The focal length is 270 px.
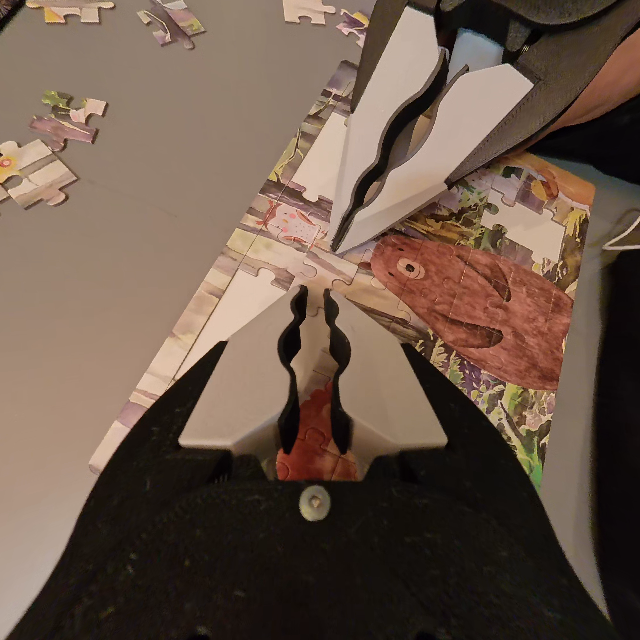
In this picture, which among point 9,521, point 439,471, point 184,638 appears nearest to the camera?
point 184,638

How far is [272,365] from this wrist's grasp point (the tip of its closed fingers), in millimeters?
74

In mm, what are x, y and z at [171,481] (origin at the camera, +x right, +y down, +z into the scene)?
(-31, 34, 57)

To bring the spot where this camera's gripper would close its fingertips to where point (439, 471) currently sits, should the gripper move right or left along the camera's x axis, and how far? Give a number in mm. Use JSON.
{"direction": "right", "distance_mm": 26}

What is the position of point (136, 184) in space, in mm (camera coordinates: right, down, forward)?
(-108, -79, 158)

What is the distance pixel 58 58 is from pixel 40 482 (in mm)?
245

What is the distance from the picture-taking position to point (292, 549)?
44 millimetres

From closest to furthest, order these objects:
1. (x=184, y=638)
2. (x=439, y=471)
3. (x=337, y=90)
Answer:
(x=184, y=638) → (x=439, y=471) → (x=337, y=90)

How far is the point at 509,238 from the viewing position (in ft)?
0.607

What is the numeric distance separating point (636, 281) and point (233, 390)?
254 mm

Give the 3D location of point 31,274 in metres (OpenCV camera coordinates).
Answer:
(-0.149, -0.024, 0.138)

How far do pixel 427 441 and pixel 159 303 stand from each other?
142 mm

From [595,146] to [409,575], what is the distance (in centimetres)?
29.1

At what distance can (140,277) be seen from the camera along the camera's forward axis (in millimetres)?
146

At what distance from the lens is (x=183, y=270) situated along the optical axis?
150mm

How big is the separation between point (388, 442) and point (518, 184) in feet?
0.741

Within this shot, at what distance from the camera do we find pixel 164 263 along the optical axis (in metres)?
0.149

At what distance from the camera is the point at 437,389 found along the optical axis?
79 mm

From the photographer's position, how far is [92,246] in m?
0.146

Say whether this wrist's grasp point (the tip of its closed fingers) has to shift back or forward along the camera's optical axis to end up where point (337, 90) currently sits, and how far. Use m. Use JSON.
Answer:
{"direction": "forward", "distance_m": 0.042}

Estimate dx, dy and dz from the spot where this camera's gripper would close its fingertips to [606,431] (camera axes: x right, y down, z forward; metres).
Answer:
(0.168, 0.080, 0.005)

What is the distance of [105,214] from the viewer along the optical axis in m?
0.151

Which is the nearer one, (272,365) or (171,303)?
(272,365)

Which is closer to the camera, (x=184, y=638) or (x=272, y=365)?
(x=184, y=638)

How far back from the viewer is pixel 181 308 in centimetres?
14.5

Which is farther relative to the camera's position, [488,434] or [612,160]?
[612,160]

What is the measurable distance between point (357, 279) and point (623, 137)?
210 millimetres
